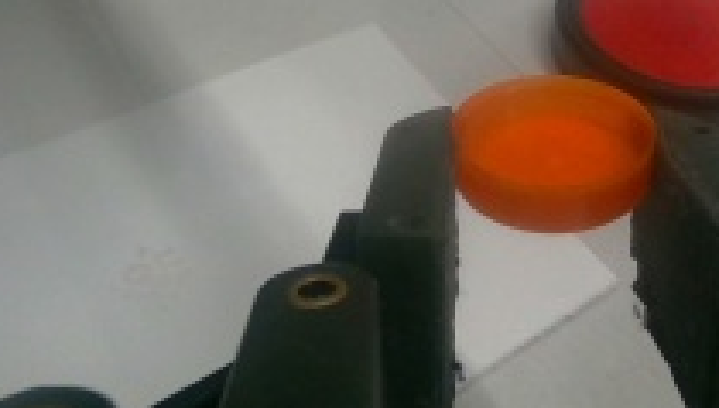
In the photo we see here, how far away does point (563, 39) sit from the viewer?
7.71 inches

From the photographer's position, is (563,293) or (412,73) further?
(412,73)

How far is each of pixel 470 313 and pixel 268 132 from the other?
70 millimetres

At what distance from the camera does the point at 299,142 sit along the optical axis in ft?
0.622

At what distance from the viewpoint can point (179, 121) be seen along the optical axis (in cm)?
19.5

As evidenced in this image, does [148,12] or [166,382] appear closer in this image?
[166,382]

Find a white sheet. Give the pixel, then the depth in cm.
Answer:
(97, 234), 17.6 cm

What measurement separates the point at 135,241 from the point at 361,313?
117 mm

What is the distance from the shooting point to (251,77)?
0.670ft

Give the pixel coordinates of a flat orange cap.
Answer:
(552, 149)

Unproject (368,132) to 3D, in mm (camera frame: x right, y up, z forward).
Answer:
(3, 18, 191)

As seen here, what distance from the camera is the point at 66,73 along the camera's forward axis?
0.679ft

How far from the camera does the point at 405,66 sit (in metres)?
0.205

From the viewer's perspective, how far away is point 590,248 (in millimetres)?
168

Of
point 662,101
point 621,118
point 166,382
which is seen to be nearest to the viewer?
point 621,118

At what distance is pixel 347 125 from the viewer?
19.3 centimetres

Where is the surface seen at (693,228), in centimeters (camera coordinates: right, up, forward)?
(3.5, -0.3, 7.4)

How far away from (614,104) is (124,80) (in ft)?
0.478
